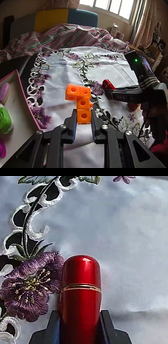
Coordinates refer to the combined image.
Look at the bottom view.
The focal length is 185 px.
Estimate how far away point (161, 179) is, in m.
0.17
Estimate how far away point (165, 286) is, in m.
0.12
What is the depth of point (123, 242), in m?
0.14
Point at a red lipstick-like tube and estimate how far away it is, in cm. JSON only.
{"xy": [81, 300], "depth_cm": 10.4}
